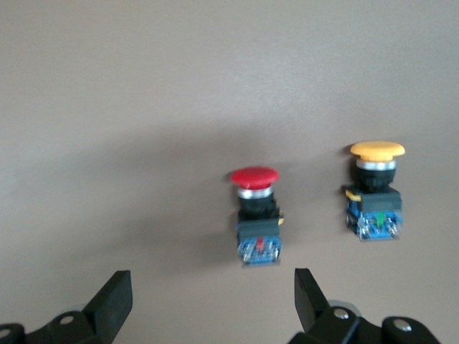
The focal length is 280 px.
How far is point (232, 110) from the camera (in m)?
0.233
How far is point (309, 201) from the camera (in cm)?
24.9
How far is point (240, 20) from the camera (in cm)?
21.9
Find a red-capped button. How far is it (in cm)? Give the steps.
Location: (259, 177)
Edge pixels: (231, 178), (278, 178)
Size in pixels = 278 - 231 = 47 px
Actual size ≈ 3.8 cm
Depth = focal length * actual size / size in pixels = 280 * 3.8 / 47 = 22.6 cm
